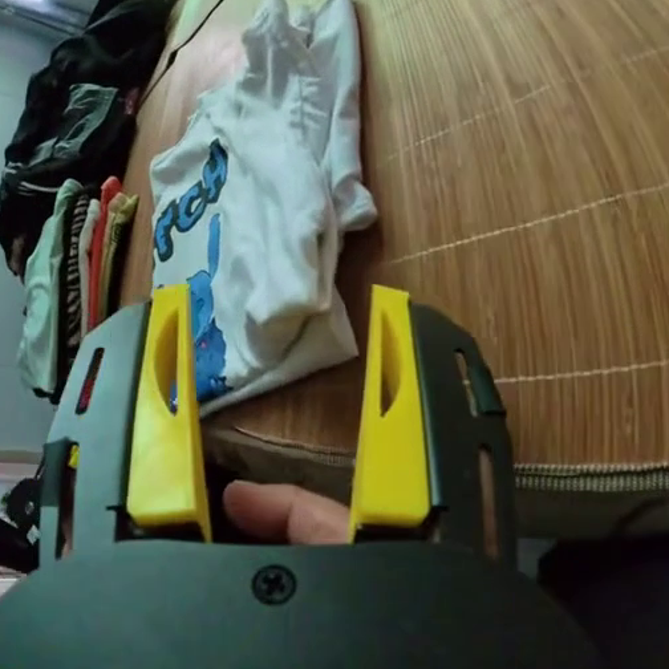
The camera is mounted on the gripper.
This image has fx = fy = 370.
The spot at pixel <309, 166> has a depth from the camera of 23.5 cm.
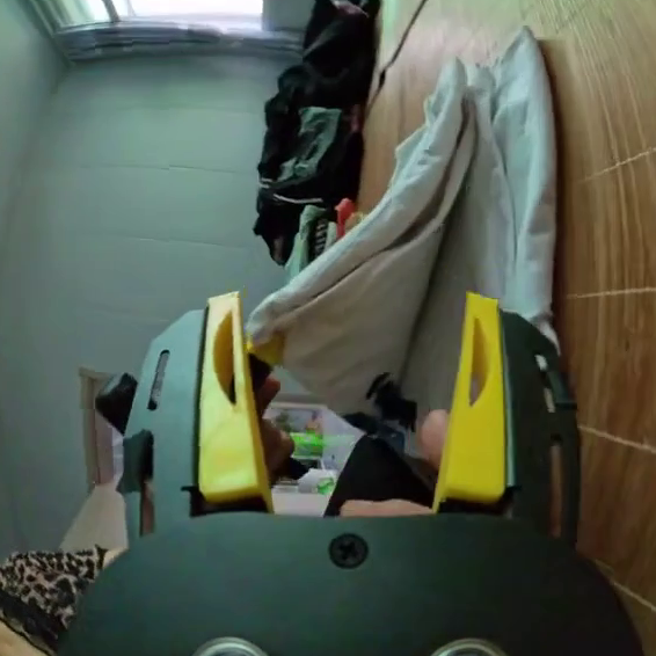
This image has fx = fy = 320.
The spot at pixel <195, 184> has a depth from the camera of 222.1 cm.
